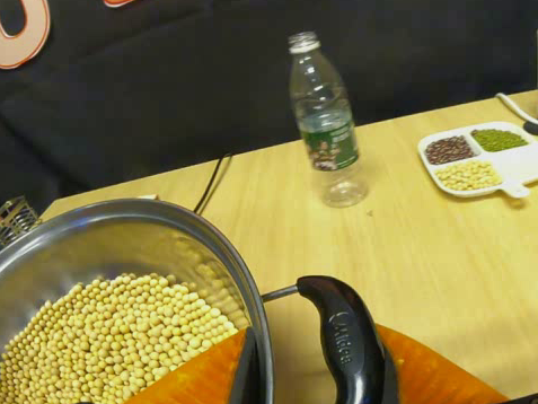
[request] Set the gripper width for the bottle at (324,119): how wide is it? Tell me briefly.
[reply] Close to 5.9 centimeters.
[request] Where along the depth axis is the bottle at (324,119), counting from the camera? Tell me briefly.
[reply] About 37.0 centimeters.
